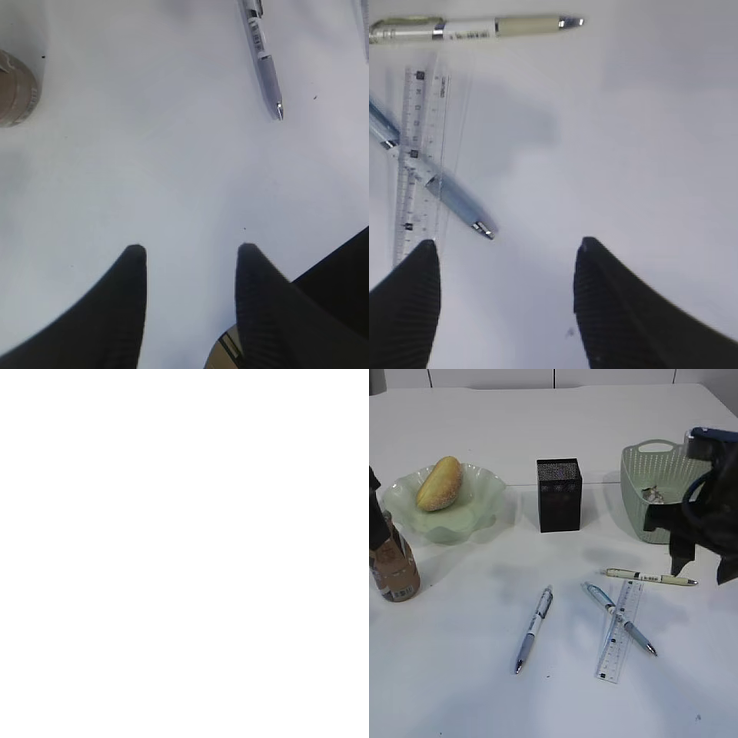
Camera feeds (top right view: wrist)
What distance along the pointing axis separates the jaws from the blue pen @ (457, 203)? About 114 millimetres, forward only.
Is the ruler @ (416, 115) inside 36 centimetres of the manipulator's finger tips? Yes
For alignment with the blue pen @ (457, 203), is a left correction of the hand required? Yes
